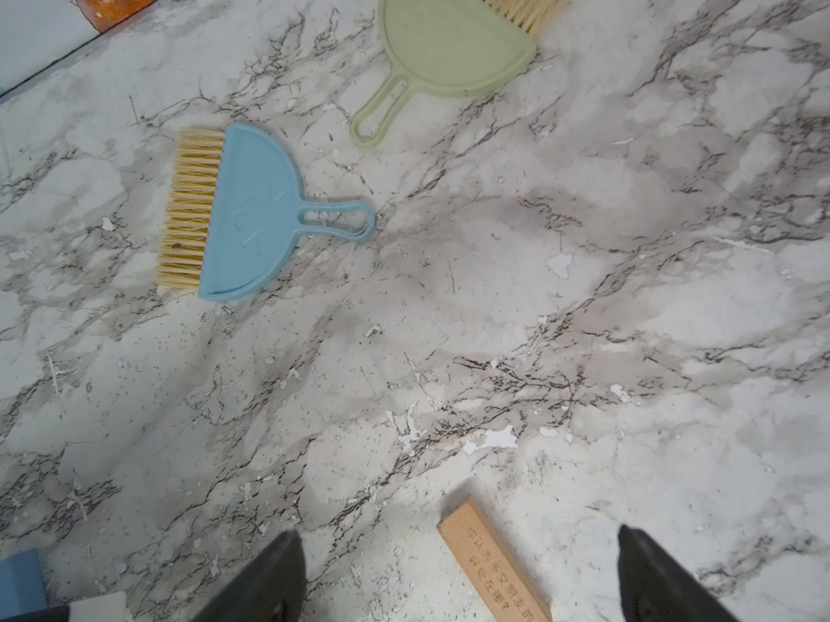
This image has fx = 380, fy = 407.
My fingers vs the blue dustpan at [260, 206]: how far apart, left to right? Roughly is fine.
=> 14cm to the left
Estimate depth: the blue dustpan at [260, 206]. Roughly is fine.
=> 27cm
